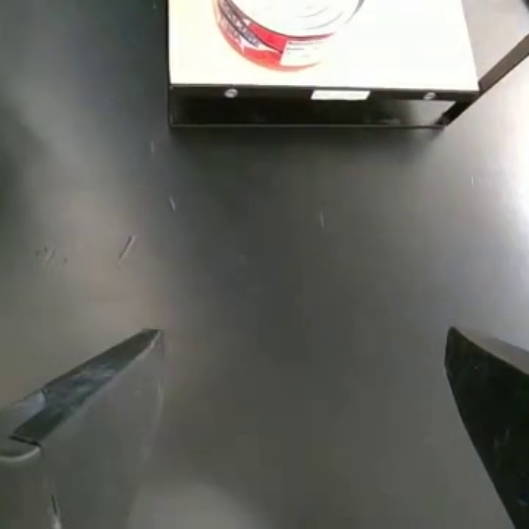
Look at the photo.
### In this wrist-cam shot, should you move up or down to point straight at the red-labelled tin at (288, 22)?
up

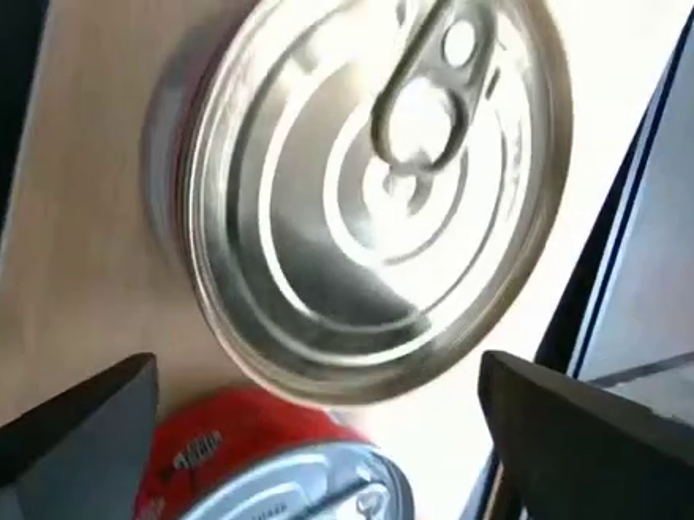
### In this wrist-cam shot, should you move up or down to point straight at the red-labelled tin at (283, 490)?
down

